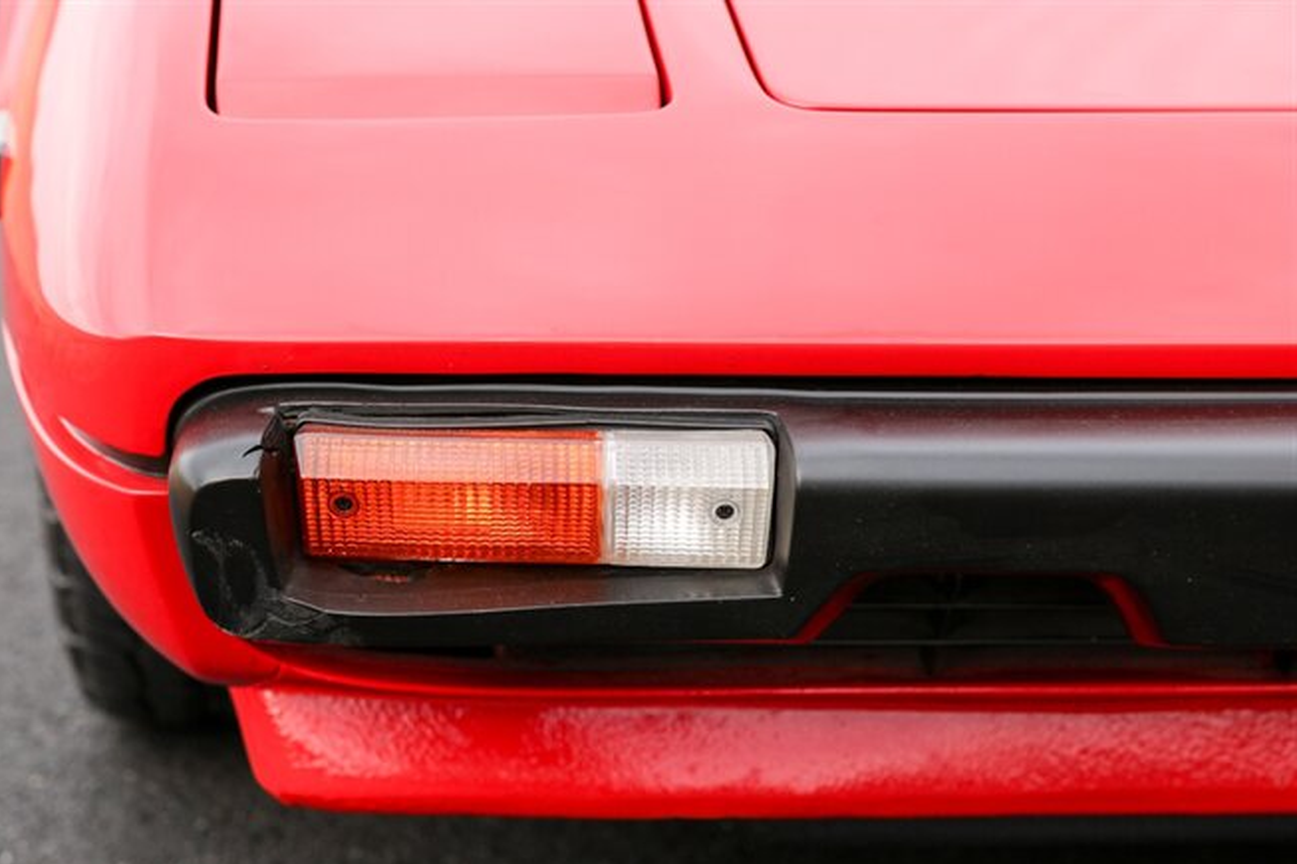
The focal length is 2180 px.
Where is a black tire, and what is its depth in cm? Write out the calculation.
Position in the image: (116, 648)
Edges: (40, 491), (177, 727)
Span in pixels = √((177 - 40)² + (727 - 491)²) = 273 px
True span ≈ 16.0 cm
Distance = focal length · true span / span in pixels = 2180 · 16.0 / 273 = 127.8 cm
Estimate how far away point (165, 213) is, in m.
0.890
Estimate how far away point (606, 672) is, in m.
1.009
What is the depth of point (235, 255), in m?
0.880
